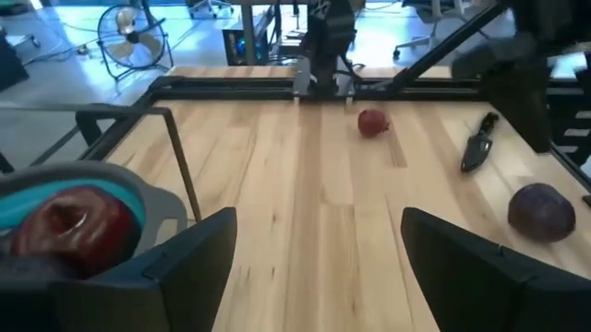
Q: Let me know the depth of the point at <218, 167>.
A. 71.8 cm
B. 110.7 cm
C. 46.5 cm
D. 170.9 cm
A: C
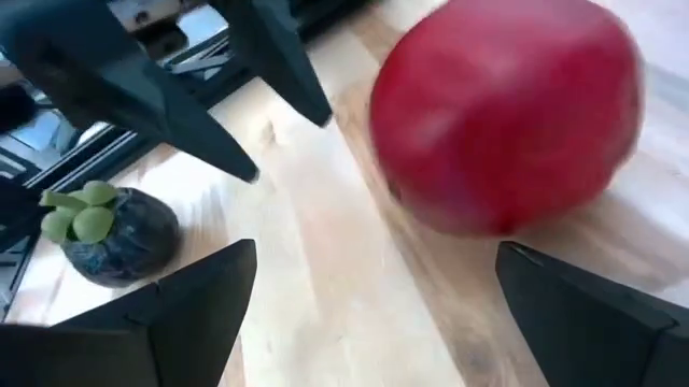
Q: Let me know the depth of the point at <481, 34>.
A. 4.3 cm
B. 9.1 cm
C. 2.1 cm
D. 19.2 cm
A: B
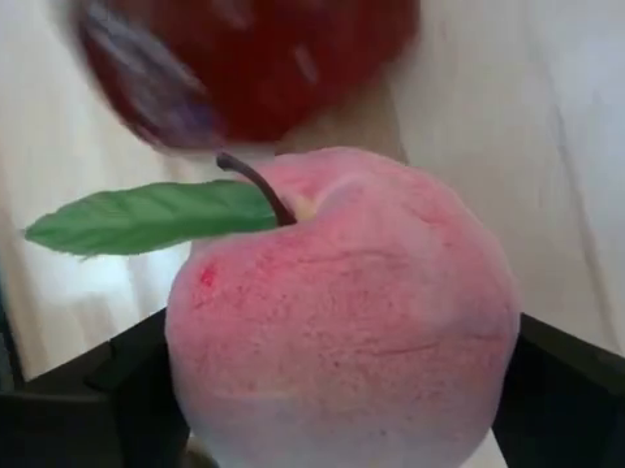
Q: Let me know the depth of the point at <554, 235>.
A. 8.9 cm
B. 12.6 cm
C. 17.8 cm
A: B
